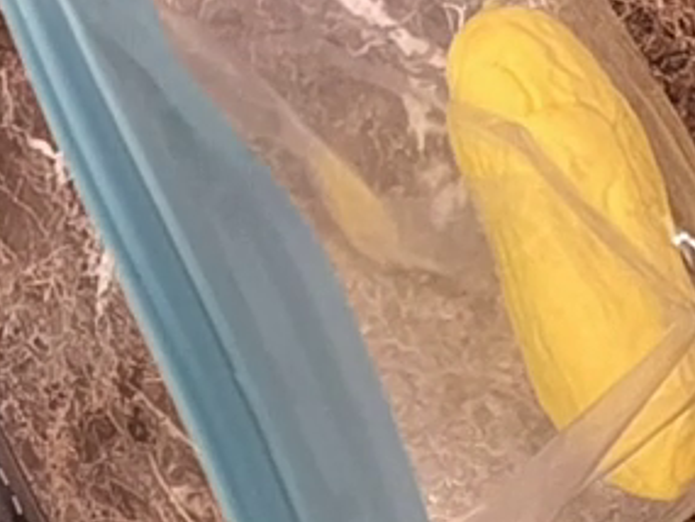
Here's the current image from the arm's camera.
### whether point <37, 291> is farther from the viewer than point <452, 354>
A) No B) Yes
B)

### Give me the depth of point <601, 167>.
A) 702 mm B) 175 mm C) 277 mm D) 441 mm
B)

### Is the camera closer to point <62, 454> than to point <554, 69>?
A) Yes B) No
B)

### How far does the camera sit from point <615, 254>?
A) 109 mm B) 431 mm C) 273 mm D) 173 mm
D)

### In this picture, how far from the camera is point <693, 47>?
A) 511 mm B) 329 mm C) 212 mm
C)

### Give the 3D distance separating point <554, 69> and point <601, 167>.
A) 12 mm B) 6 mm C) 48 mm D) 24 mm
D)

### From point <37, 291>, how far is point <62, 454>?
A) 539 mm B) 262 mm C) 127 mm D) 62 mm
D)

